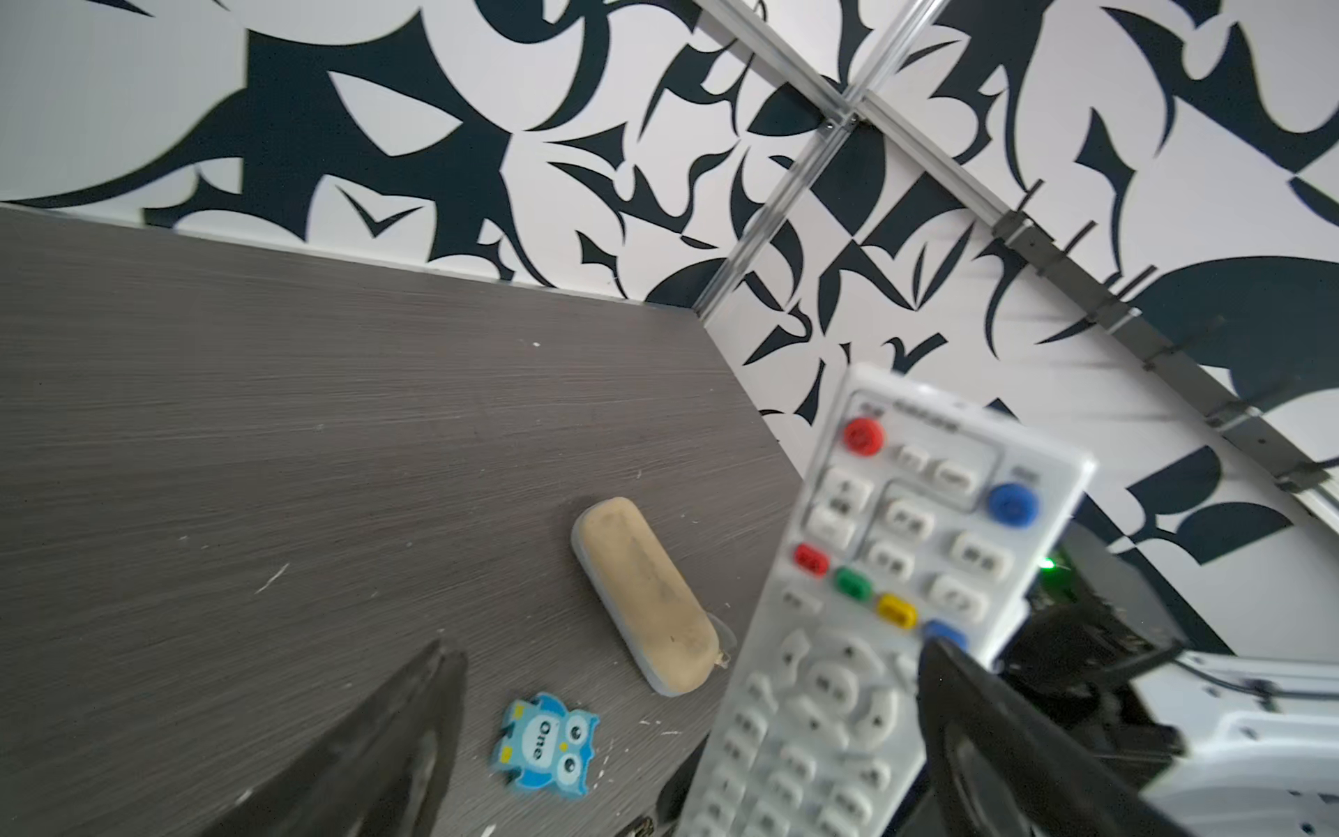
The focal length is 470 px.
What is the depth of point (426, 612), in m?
0.36
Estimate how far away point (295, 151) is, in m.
0.46
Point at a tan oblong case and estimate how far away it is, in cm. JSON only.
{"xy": [644, 602], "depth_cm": 42.2}
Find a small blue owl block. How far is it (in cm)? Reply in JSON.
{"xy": [546, 740], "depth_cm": 33.5}
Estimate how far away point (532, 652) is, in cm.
38.2
